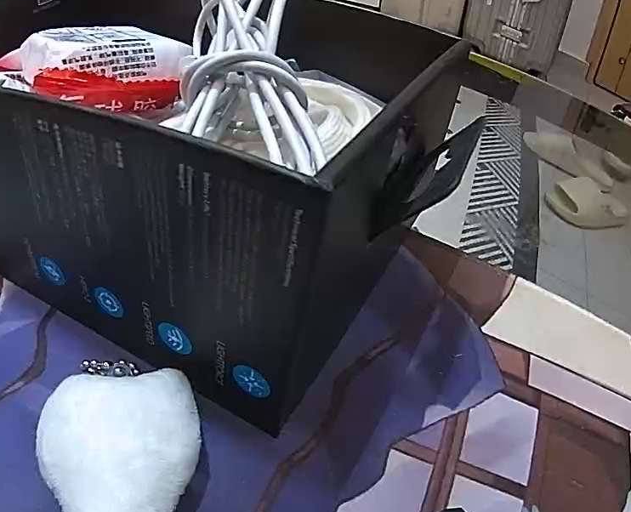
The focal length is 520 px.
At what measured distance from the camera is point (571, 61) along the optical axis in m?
1.97

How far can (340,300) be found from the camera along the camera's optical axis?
0.397 ft

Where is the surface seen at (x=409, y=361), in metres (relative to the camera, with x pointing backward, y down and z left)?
(-0.146, 0.029, -0.027)

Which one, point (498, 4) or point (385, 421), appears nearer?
point (385, 421)

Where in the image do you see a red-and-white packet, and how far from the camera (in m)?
(97,66), 0.146 m

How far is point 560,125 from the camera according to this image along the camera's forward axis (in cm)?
40.5

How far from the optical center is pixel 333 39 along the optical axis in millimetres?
175

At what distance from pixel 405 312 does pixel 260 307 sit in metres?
0.07

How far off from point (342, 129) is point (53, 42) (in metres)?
0.09

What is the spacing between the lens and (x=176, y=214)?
93mm

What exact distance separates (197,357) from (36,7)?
0.17 m

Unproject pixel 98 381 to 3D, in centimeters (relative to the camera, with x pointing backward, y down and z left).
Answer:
(-10.1, 2.6, 4.6)

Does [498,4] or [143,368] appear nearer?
[143,368]

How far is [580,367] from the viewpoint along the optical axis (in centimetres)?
15.9

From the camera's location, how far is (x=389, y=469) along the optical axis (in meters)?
0.12

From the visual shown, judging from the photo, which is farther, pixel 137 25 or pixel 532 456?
pixel 137 25

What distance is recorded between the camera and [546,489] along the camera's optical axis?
4.82 inches

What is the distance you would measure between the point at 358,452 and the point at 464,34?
1.88m
